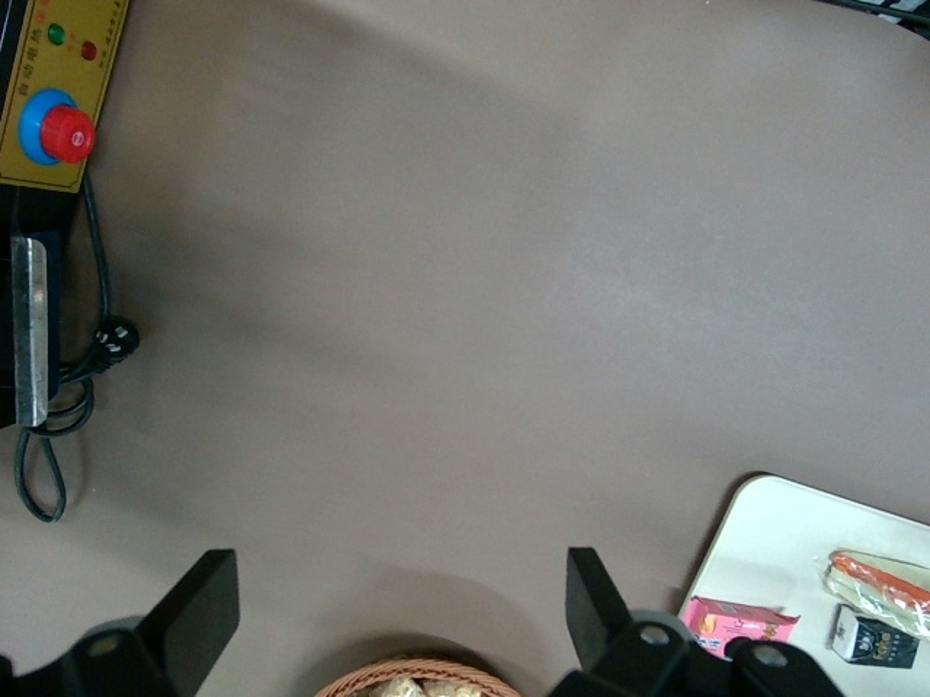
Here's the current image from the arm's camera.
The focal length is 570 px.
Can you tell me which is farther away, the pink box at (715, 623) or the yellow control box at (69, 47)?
the pink box
